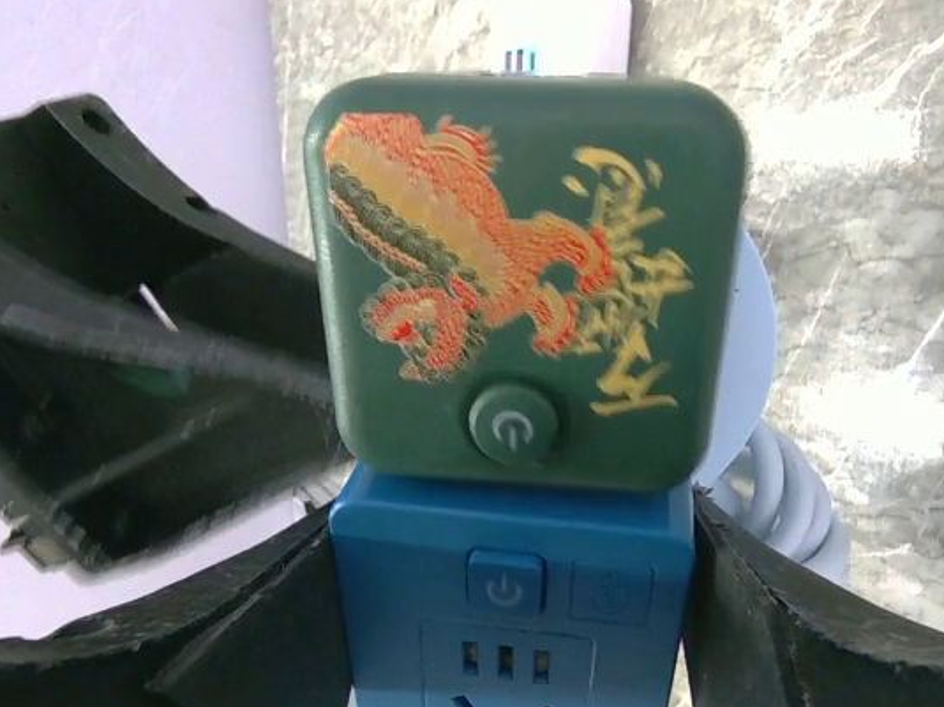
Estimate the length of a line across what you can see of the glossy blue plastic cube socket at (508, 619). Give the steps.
Physical span ~ 5.7 cm
Opposite edges: (344, 610), (680, 630)
Span in pixels = sqrt((680 - 344)**2 + (630 - 610)**2) = 337 px
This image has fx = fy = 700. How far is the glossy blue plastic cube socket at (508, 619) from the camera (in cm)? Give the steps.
Distance = focal length * physical span / span in pixels = 700 * 5.7 / 337 = 11.8 cm
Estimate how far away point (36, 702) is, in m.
0.05
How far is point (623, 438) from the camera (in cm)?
10.0
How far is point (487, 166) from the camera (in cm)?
8.5
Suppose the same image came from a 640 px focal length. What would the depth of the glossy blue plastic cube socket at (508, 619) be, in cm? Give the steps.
Distance = focal length * physical span / span in pixels = 640 * 5.7 / 337 = 10.8 cm
